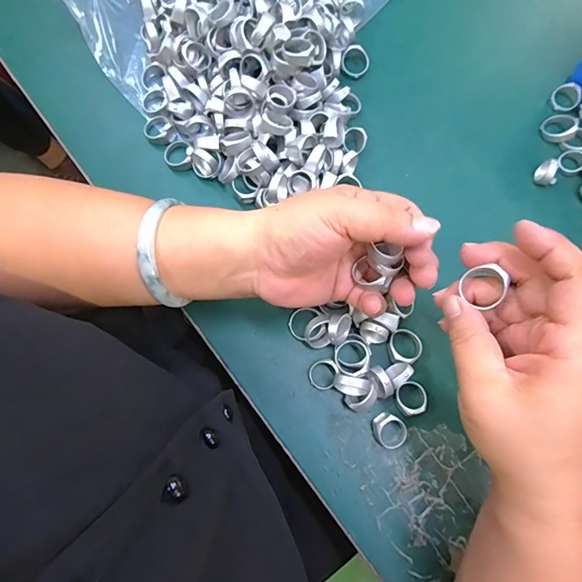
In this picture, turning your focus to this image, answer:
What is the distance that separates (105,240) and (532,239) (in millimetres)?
229

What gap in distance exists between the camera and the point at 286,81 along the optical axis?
0.324 m

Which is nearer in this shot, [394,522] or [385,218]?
[385,218]

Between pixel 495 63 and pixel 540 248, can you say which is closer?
pixel 540 248

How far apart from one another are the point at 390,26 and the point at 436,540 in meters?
0.434

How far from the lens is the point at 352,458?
0.946 ft

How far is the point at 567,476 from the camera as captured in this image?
185 millimetres

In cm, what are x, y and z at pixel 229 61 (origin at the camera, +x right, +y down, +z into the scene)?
(-5.0, -18.5, 32.0)

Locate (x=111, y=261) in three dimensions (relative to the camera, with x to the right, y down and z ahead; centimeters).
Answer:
(-10.7, -1.8, 24.1)

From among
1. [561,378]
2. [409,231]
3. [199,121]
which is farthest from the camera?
[199,121]

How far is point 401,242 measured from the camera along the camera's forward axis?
0.692 ft

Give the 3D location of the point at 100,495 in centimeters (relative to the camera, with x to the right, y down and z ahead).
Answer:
(-7.2, 7.7, 15.6)

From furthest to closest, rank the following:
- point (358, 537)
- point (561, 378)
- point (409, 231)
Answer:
point (358, 537) > point (409, 231) > point (561, 378)

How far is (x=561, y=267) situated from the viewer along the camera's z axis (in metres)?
0.184

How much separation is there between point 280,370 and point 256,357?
0.067ft

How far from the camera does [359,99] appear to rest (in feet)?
1.166

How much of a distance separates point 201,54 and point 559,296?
320mm

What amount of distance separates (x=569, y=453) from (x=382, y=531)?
0.481ft

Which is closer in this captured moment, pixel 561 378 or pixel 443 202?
pixel 561 378

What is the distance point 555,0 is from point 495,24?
72 mm

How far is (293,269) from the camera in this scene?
0.747 feet

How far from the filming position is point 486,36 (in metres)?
0.385

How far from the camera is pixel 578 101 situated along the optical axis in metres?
0.360
